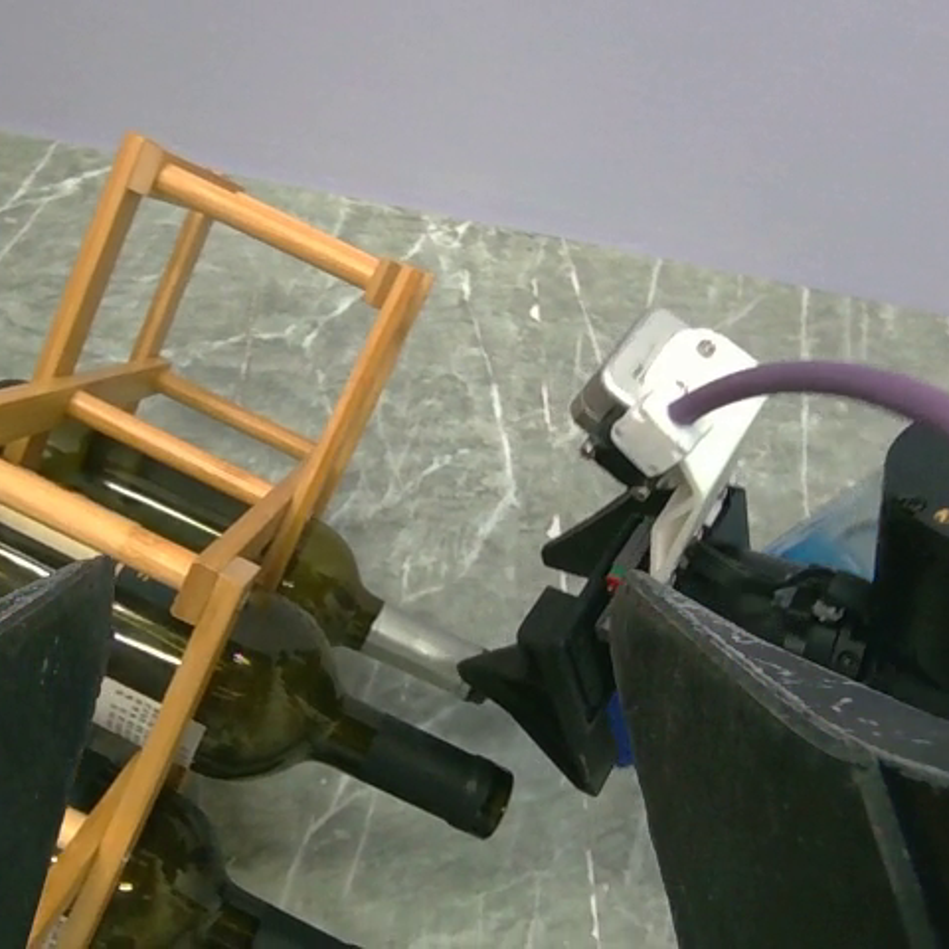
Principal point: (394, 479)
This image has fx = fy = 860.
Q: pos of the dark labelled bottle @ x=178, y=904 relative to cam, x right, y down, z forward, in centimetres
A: (-8.8, 17.2, 34.4)
